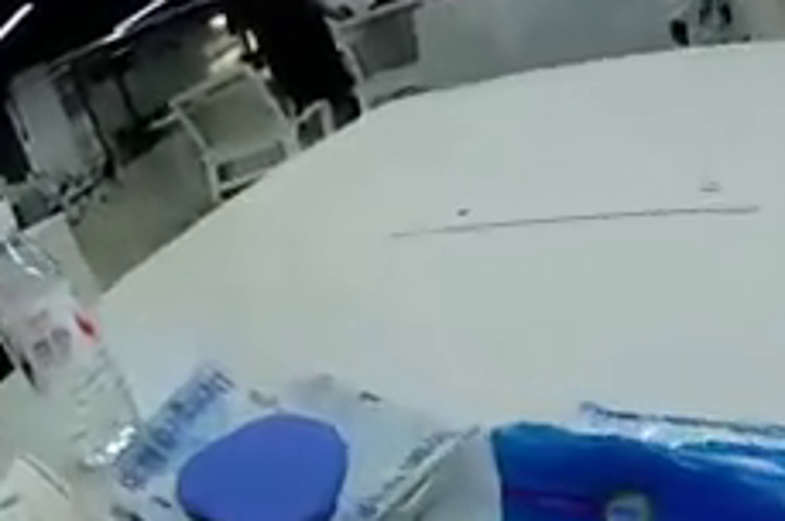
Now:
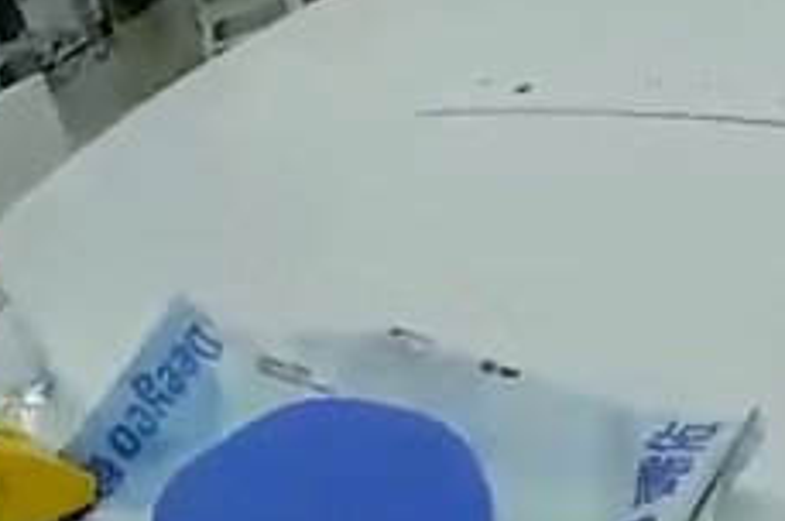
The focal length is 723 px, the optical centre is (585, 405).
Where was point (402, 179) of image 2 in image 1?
[380, 280]
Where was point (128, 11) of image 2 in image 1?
[130, 152]
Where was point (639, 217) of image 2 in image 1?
[527, 286]
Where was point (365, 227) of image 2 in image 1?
[355, 312]
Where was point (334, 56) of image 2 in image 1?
[329, 195]
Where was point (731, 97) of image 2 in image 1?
[606, 201]
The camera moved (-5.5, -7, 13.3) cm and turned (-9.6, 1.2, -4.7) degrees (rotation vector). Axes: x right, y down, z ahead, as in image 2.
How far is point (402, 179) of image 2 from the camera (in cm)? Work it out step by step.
Match in image 1: (380, 280)
Lens distortion: too large to triangulate
Depth ≈ 32.8 cm
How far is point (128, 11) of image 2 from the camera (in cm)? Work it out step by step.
Match in image 1: (130, 152)
Lens distortion: too large to triangulate
Depth ≈ 376.7 cm
